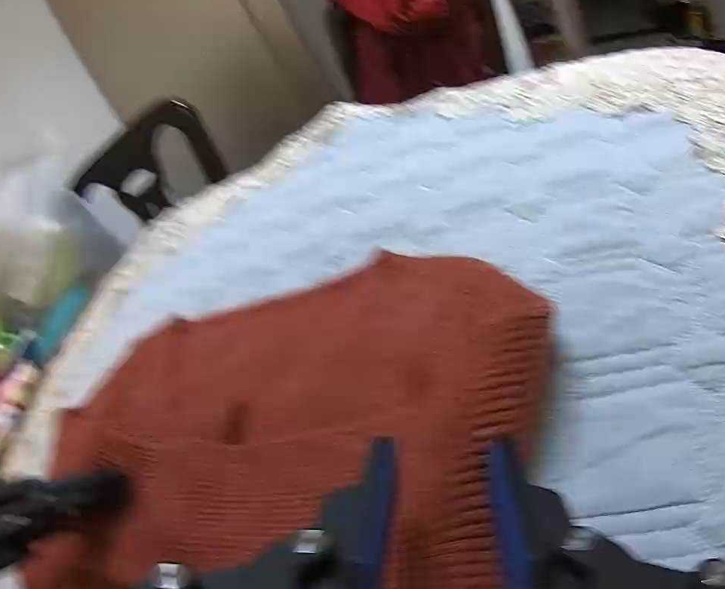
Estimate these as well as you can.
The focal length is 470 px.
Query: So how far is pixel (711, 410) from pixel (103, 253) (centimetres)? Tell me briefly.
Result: The real-world distance between pixel (711, 410) and pixel (103, 253) is approximately 98.2 centimetres.
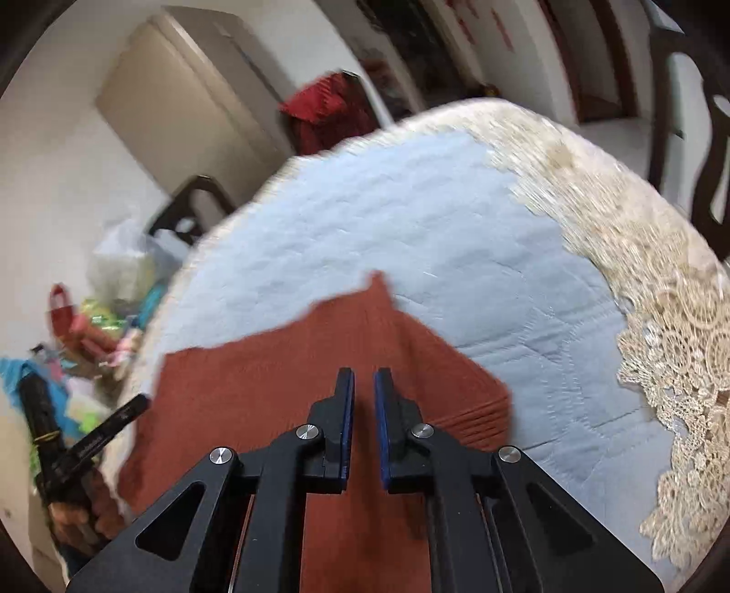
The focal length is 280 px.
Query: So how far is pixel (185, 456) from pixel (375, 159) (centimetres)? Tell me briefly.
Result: The real-world distance between pixel (185, 456) and pixel (375, 159) is approximately 41.8 centimetres.
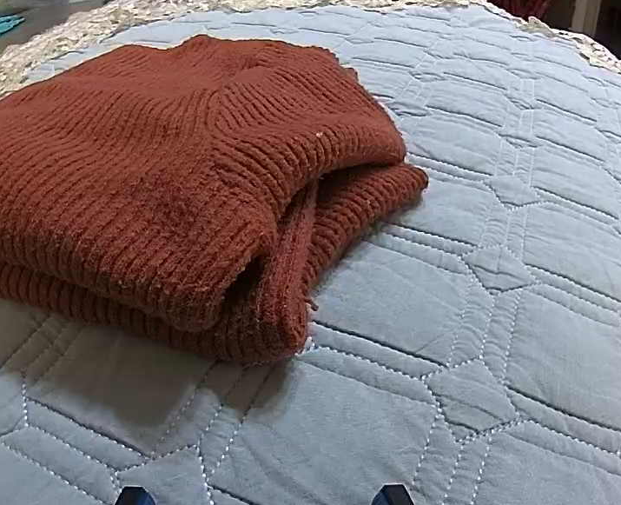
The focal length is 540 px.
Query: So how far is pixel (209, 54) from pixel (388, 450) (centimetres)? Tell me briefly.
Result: The real-world distance between pixel (209, 54) and pixel (388, 450) is approximately 22.6 centimetres.
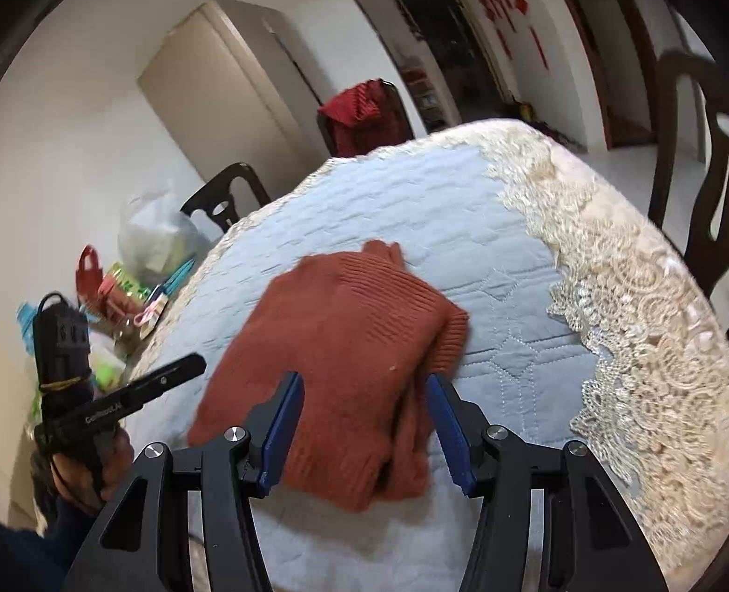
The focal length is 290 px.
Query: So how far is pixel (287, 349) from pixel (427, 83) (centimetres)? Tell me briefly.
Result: The real-world distance between pixel (287, 349) and pixel (427, 83) is approximately 326.2 centimetres.
